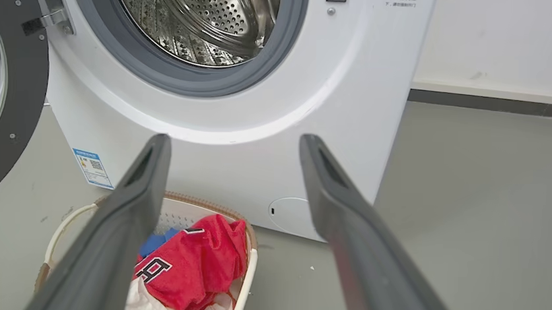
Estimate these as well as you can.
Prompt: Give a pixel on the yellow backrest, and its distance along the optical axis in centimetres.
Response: no yellow backrest in this image

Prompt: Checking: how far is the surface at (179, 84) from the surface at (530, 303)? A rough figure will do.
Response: 69 cm

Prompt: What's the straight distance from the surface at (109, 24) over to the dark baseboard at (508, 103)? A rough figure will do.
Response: 107 cm

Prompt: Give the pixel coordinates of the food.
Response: not in frame

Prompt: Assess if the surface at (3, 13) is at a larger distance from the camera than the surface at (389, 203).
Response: no

